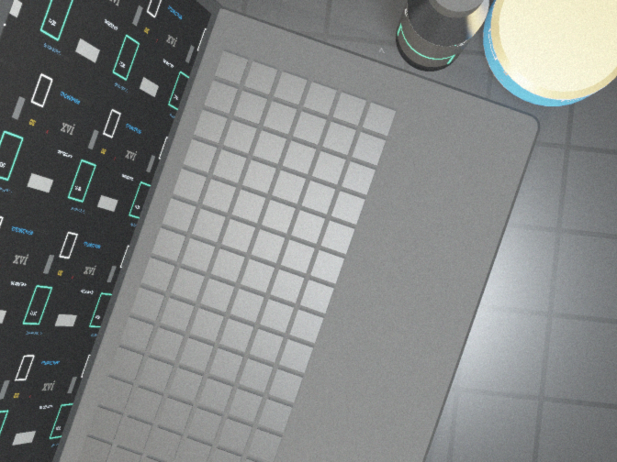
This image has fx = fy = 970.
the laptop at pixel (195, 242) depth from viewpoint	58.5 centimeters.
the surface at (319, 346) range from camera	58.4 centimeters.
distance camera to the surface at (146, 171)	56.8 centimeters.
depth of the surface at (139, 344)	58.4 centimeters.
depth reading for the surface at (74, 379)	56.9 centimeters.
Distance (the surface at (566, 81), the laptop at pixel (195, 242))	24.0 centimeters.
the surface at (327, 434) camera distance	58.3 centimeters.
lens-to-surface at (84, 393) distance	58.5 centimeters.
